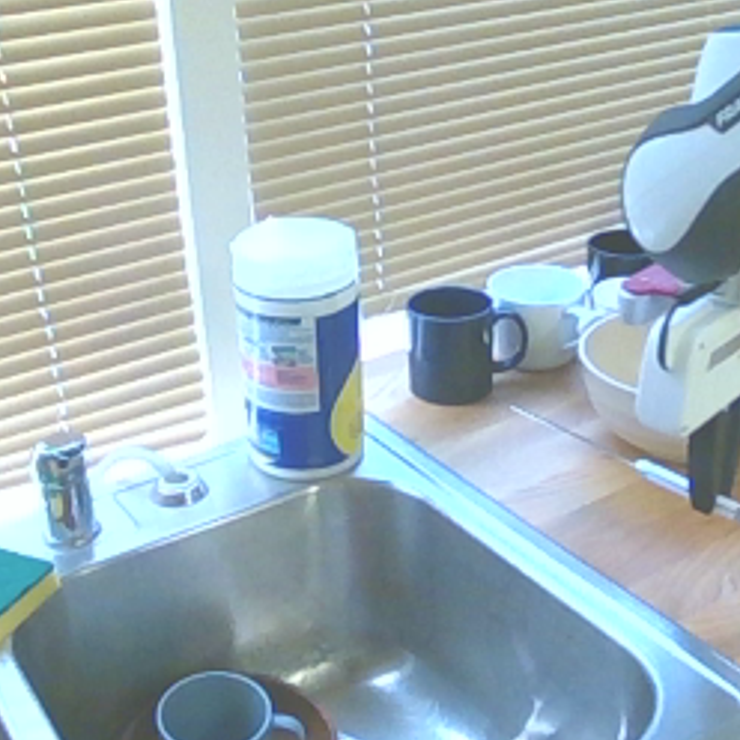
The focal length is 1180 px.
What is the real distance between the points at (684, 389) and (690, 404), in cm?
1.8
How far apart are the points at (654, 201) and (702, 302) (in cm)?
15.4
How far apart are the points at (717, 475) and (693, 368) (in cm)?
12.7
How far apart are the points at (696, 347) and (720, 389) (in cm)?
5.9
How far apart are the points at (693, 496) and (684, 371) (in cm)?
16.1
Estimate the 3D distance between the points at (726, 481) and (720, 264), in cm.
28.1
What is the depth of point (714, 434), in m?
0.824
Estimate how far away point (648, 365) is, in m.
0.757
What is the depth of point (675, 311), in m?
0.744
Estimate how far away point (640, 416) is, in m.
0.769
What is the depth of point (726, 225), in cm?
61.4
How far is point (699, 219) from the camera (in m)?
0.622
